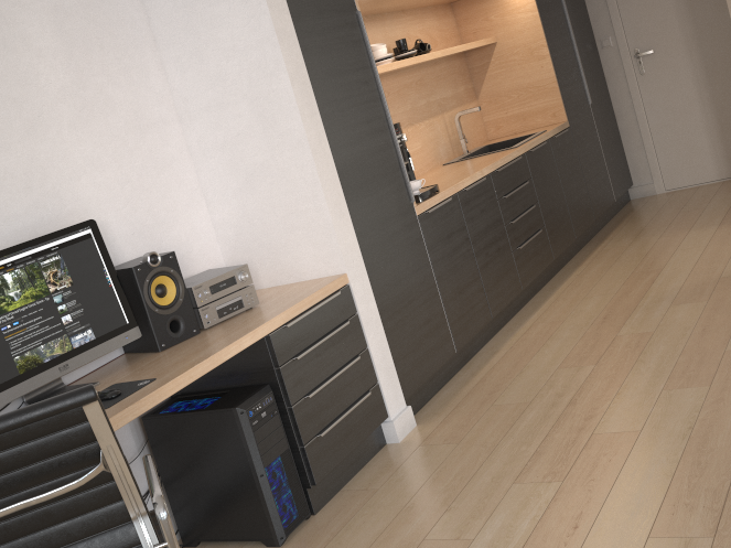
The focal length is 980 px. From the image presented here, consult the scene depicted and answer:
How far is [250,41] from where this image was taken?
3.92 m

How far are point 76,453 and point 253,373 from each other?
1.41 meters

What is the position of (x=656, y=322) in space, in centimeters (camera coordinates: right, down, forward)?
(138, 23, 475)

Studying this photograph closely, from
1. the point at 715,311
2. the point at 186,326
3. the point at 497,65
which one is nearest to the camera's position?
the point at 186,326

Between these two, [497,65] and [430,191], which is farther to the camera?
[497,65]

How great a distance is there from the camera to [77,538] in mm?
2269

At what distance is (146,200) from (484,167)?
87.8 inches

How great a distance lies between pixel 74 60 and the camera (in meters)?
3.70

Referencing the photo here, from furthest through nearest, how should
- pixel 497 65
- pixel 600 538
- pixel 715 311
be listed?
1. pixel 497 65
2. pixel 715 311
3. pixel 600 538

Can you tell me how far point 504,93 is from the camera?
699cm

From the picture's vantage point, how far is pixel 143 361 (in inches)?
136

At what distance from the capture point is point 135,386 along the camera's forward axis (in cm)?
310

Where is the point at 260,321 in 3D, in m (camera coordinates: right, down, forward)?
(-0.38, 0.17, 3.56)

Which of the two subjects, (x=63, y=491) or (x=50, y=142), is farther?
(x=50, y=142)

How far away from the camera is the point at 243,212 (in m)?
4.18

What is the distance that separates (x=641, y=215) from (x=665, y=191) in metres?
0.74

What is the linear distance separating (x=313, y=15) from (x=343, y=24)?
0.24 m

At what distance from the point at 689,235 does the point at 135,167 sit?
150 inches

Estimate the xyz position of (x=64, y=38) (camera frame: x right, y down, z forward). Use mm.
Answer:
(-1162, -911, 3674)

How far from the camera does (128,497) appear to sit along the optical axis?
2.27 metres

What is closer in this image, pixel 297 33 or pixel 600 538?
pixel 600 538

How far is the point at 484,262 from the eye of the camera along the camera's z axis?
524 centimetres

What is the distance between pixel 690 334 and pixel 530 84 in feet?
9.60
